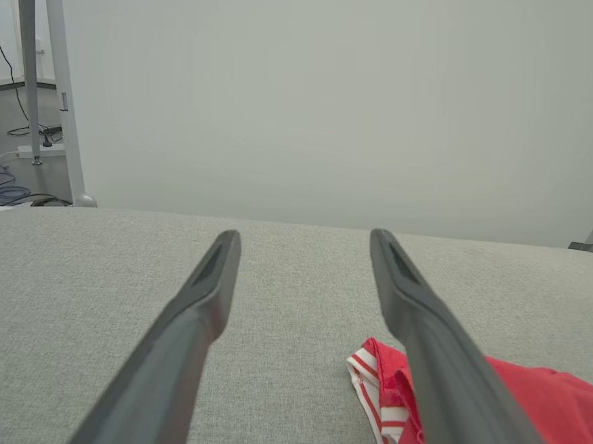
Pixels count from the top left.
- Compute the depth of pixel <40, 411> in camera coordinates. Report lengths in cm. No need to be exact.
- 21 cm
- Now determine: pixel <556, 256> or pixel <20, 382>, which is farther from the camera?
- pixel <556, 256>
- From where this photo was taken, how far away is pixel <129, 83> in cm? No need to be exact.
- 60 cm
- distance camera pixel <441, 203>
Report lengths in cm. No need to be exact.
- 74 cm
